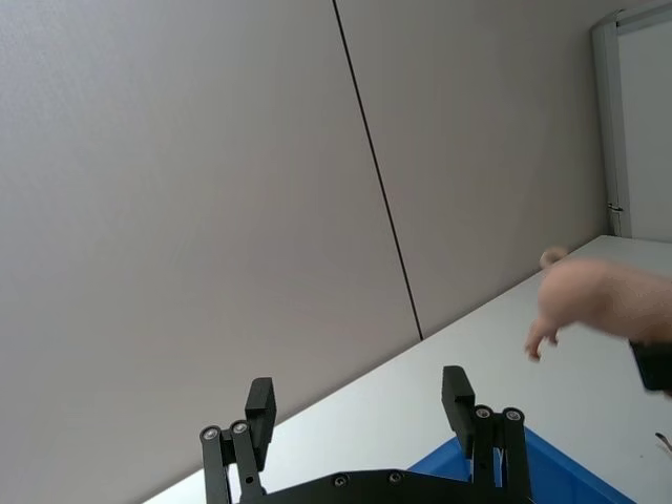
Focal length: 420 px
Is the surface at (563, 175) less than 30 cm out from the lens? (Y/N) N
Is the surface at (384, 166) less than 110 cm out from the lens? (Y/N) Y
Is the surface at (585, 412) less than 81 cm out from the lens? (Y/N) Y
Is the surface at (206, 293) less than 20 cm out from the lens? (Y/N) N
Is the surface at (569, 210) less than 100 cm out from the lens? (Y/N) Y
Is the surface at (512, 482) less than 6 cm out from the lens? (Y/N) N
